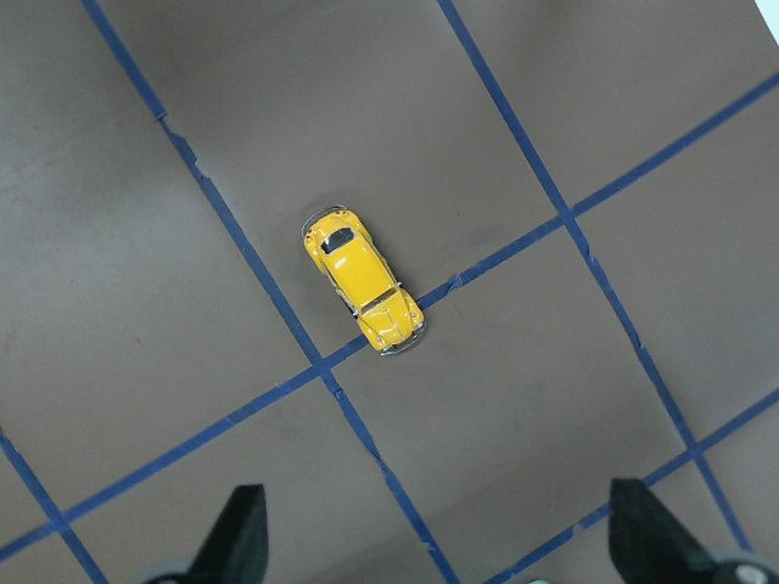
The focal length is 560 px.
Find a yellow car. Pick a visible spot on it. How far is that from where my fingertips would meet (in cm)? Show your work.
Where the fingertips would meet: pixel (434, 499), depth: about 16.0 cm
Yellow car: pixel (336, 240), depth: about 42.3 cm
Ahead = object depth - fingertip depth = 42.3 - 16.0 = 26.3 cm
Right of the fingertips: about -5.6 cm
Down from the fingertips: about -9.6 cm
Distance = sqrt(ahead^2 + right^2 + down^2) = sqrt(26.3^2 + (-5.6)^2 + (-9.6)^2) = 28.6 cm
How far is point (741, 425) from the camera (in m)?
0.50
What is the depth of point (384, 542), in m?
0.47
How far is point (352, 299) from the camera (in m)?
0.43
